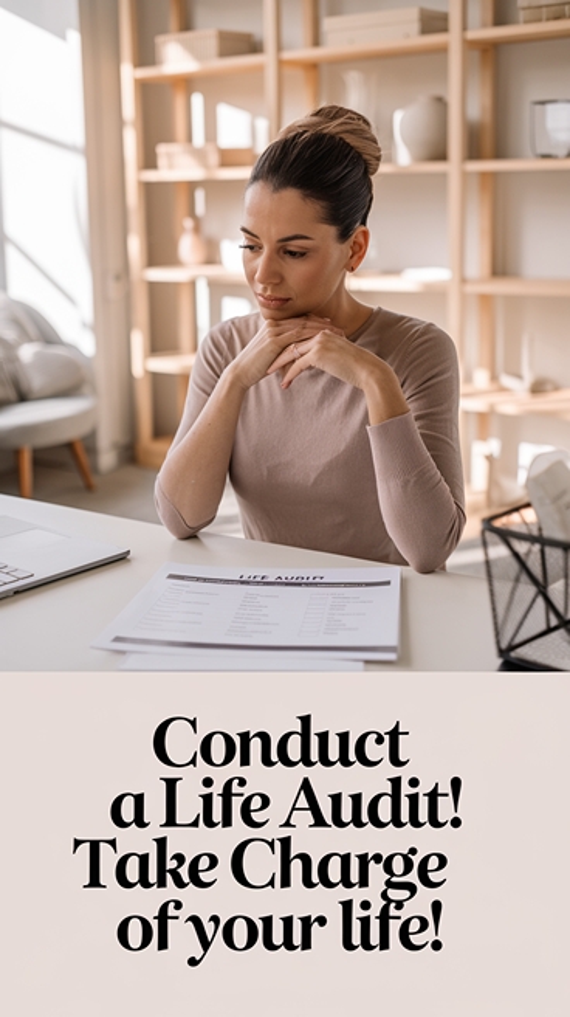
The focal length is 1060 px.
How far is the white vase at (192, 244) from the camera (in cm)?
446.1
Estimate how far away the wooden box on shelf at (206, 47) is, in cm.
416.0
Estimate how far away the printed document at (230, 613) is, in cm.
111.8
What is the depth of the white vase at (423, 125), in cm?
367.8
